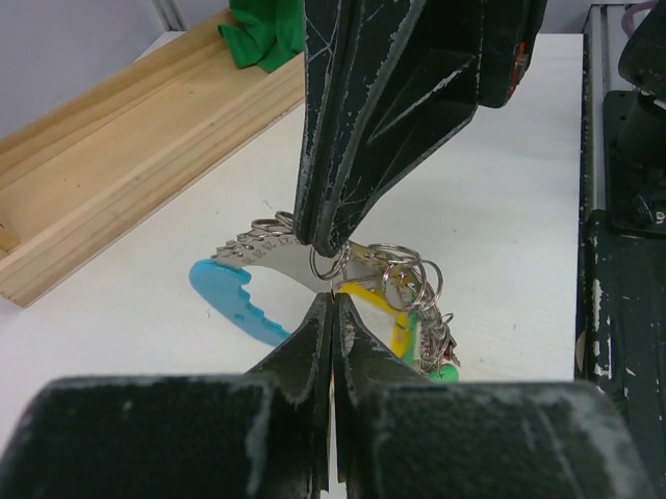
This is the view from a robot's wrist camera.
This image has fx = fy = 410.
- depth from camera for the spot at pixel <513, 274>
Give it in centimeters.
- About 34.9 cm.
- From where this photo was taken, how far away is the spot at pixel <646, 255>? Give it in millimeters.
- It's 336 mm away.
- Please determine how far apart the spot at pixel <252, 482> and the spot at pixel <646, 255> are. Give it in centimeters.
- Estimated: 40.4 cm.
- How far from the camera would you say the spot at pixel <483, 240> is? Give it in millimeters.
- 374 mm from the camera.
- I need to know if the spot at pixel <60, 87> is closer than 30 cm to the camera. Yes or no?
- No.
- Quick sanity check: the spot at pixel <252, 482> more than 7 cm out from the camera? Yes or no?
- No.
